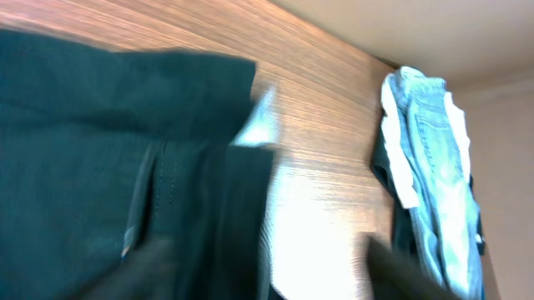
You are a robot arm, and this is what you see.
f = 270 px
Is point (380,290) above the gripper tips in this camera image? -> no
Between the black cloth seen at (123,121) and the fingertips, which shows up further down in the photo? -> the fingertips
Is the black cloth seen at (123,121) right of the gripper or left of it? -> left
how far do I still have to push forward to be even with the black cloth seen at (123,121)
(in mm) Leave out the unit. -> 133
